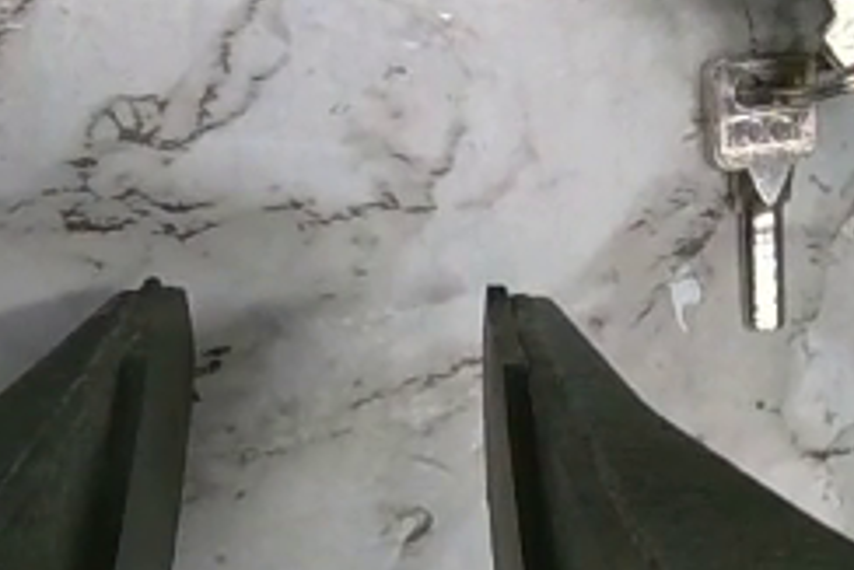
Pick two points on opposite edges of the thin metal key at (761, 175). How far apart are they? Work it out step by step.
Physical span ≈ 4.0 cm
Endpoints: (761, 57), (761, 330)
Span in pixels = 330 - 57 = 273 px
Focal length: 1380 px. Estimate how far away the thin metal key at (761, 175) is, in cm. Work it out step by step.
Distance = focal length · physical span / span in pixels = 1380 · 4.0 / 273 = 20.2 cm
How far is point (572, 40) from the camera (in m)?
0.18
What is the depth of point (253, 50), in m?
0.16
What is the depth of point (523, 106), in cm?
17.8
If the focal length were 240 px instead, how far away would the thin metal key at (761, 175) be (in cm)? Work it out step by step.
Distance = focal length · physical span / span in pixels = 240 · 4.0 / 273 = 3.5 cm
